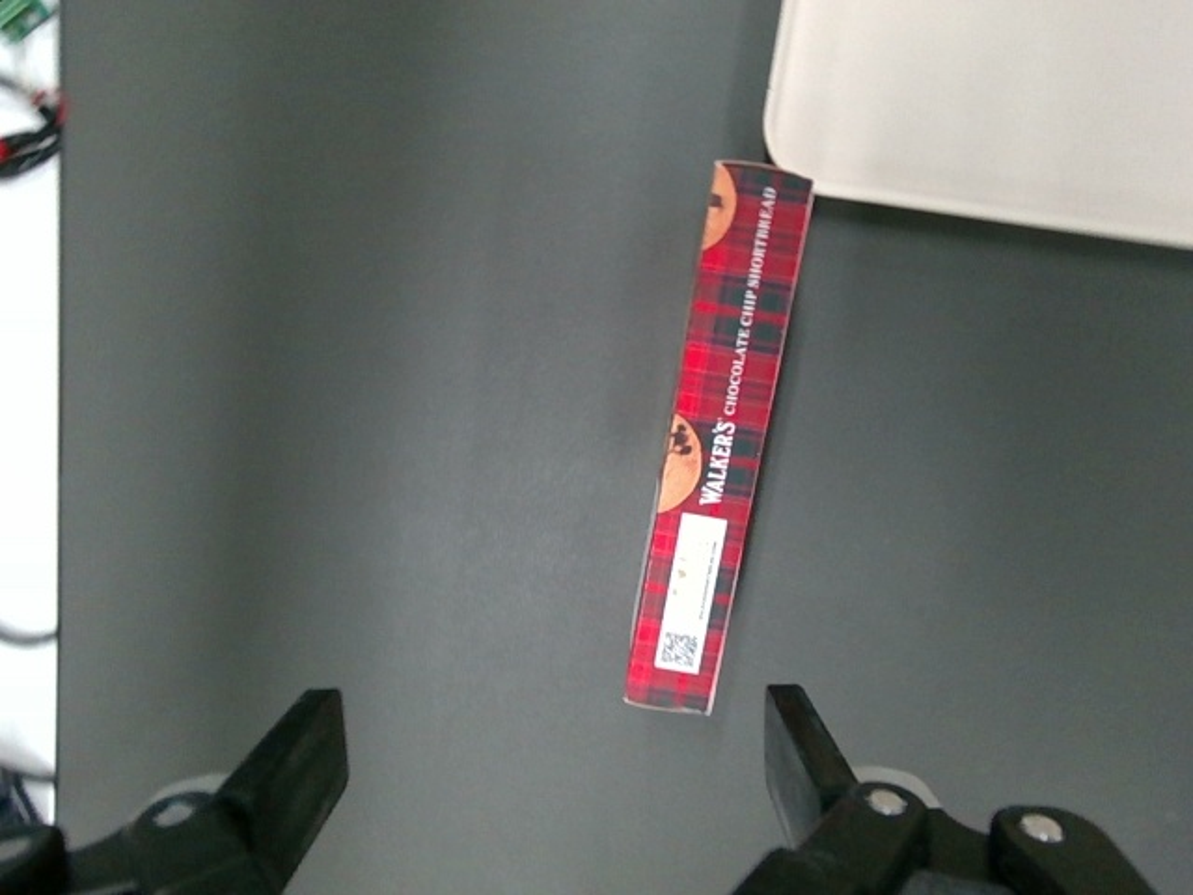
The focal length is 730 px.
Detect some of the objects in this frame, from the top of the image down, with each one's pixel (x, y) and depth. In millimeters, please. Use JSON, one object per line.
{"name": "white plastic tray", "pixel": [1063, 114], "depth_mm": 348}
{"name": "red plaid cookie box", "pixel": [757, 220], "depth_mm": 293}

